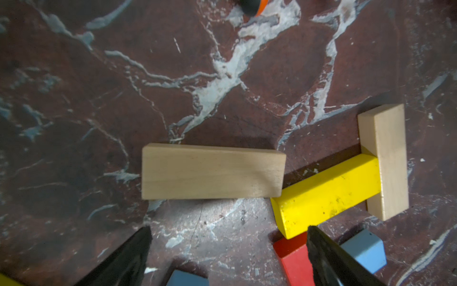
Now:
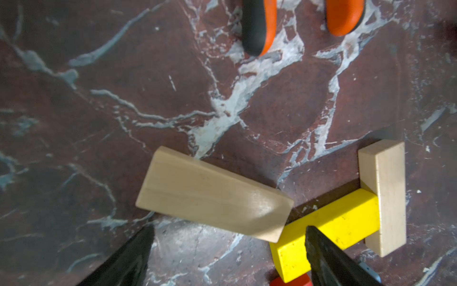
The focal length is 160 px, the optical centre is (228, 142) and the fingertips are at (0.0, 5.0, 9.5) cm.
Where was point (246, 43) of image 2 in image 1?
[244, 7]
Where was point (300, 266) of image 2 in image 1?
[301, 222]
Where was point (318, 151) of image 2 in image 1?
[317, 114]
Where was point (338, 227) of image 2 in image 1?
[338, 187]
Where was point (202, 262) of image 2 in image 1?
[208, 219]
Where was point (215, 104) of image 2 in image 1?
[217, 65]
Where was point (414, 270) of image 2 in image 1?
[420, 241]
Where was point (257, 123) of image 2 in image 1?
[257, 85]
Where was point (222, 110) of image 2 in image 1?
[224, 72]
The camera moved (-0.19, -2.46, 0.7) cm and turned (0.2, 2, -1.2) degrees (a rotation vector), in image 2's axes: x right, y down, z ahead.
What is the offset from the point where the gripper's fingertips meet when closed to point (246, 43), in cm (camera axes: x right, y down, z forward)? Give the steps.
Same point in image 1: (244, 7)
Lens distortion: small
Without the rotation = (244, 7) rotated by (-0.2, -2, 1.2) degrees = (241, 9)
Shift in y = 9 − 43 = -34 px
Pixels from centre = 9 − 142 = -133 px
Depth = (focal length × move down − pixels from centre × move ahead) / shift = (160 × (-2.46) − (-133) × 0.7) / (-34) = (-393.6 − (-93.1)) / (-34) = -300.5 / (-34) = 8.8 cm
Right of the camera ≈ 1.0 cm
Down from the camera ≈ -5.1 cm
Offset = (right, down, depth) − fingertips = (1.0, -5.1, 8.8) − (0.0, 5.0, 9.5) = (1.0, -10.1, -0.7) cm
Between the fingers? no
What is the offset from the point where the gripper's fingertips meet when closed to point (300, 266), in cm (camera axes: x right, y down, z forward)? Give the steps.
Same point in image 1: (301, 222)
Lens distortion: small
Without the rotation = (301, 222) rotated by (-0.2, -2, 1.2) degrees = (293, 223)
Shift in y = 223 − 266 = -43 px
Pixels from centre = 223 − 142 = 81 px
Depth = (focal length × move down − pixels from centre × move ahead) / shift = (160 × (-2.46) − 81 × 0.7) / (-43) = (-393.6 − 56.7) / (-43) = -450.3 / (-43) = 10.5 cm
Right of the camera ≈ 4.7 cm
Down from the camera ≈ 7.6 cm
Offset = (right, down, depth) − fingertips = (4.7, 7.6, 10.5) − (0.0, 5.0, 9.5) = (4.7, 2.6, 1.0) cm
Between the fingers? no
